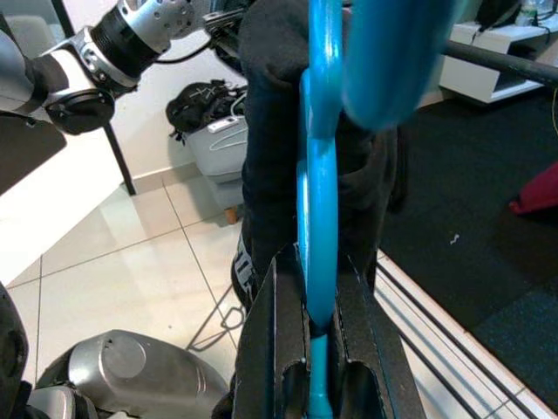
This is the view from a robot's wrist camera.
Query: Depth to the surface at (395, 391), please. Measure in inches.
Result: 2.5in.
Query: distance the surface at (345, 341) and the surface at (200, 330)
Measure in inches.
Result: 41.5in.
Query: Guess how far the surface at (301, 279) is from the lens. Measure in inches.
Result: 3.2in.
